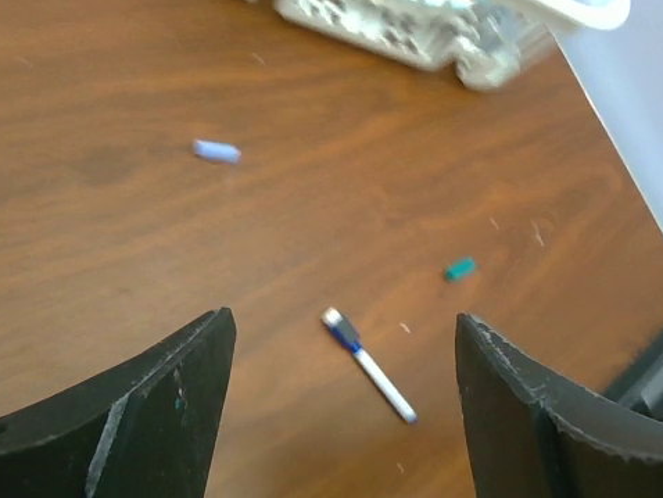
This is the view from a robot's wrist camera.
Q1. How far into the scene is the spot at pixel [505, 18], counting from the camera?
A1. Roughly 490 mm.

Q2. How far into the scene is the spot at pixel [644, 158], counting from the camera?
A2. Roughly 713 mm.

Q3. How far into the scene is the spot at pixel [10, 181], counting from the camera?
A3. Roughly 365 mm.

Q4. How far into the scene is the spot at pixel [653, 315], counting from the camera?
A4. Roughly 625 mm.

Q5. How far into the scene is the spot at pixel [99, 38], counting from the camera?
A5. Roughly 421 mm.

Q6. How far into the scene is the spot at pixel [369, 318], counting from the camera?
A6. Roughly 451 mm.

